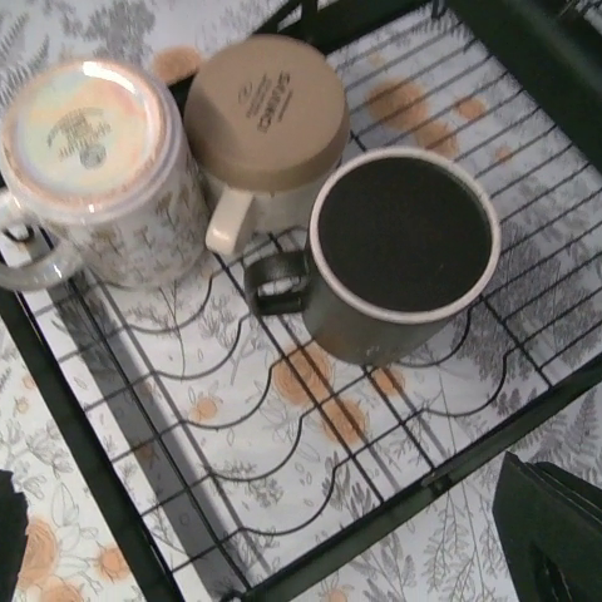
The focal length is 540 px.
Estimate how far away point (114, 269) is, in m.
0.305
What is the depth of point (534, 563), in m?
0.089
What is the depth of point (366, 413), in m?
0.346
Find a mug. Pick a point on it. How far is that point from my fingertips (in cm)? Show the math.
Where the fingertips would meet: at (270, 497), depth ≈ 9.5 cm
Mug: at (391, 269), depth ≈ 22.9 cm
Forward = object depth - fingertip depth = 22.9 - 9.5 = 13.4 cm
Right of the fingertips ≈ 5.4 cm
Down from the fingertips ≈ -5.0 cm
Distance = sqrt(forward^2 + right^2 + down^2) = sqrt(13.4^2 + 5.4^2 + (-5.0)^2) = 15.3 cm
